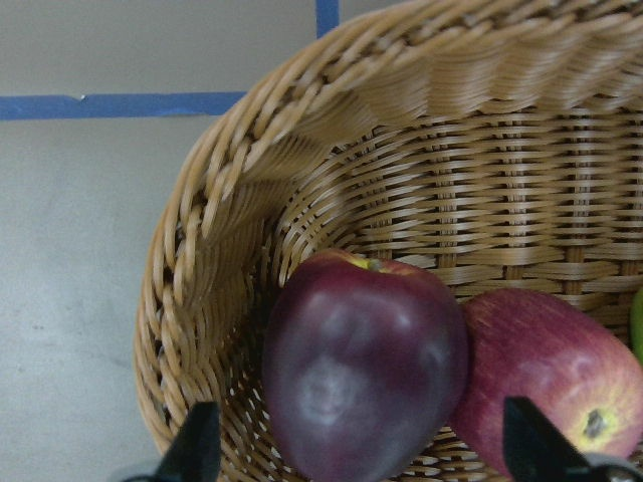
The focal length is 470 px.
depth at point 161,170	21.0 cm
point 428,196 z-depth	21.7 cm
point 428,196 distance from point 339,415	10.9 cm
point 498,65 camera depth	17.1 cm
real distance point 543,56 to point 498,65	1.5 cm
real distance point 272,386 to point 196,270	4.9 cm
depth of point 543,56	16.6 cm
